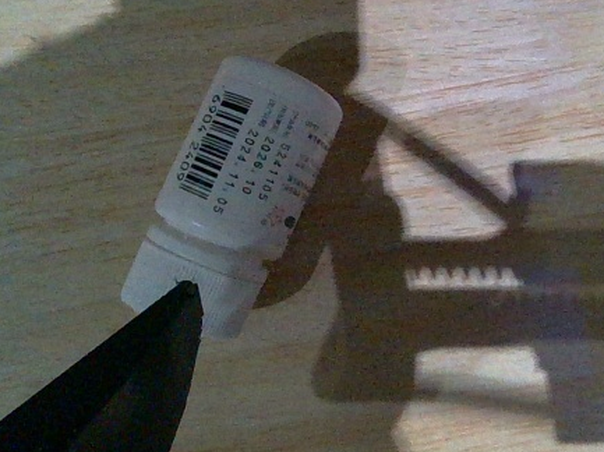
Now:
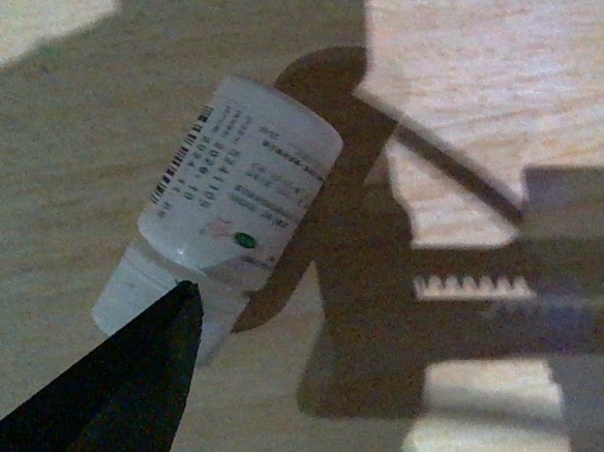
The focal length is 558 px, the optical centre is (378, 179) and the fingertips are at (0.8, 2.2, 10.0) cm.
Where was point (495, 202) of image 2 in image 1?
[484, 196]
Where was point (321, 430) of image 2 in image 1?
[325, 411]
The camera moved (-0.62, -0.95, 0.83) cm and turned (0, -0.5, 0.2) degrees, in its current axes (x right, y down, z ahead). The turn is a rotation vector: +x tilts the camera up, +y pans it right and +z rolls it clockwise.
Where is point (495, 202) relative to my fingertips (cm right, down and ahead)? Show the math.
In image 1: (484, 196)
Lens distortion: small
With the camera's turn undone = (484, 196) rotated by (0, 0.5, -0.2) degrees = (489, 196)
Parallax in x = 489 - 495 = -6 px, too small to triangulate
Estimated depth ≈ 13.3 cm
Right of the camera = (x - centre x) × depth / focal length = (495 - 378) × 13.3 / 558 = 2.8 cm
Down from the camera = (y - centre y) × depth / focal length = (202 - 179) × 13.3 / 558 = 0.5 cm
Offset = (right, down, depth) - fingertips = (2.8, 0.5, 13.3) - (0.8, 2.2, 10.0) = (2.0, -1.7, 3.3) cm
Between the fingers? no
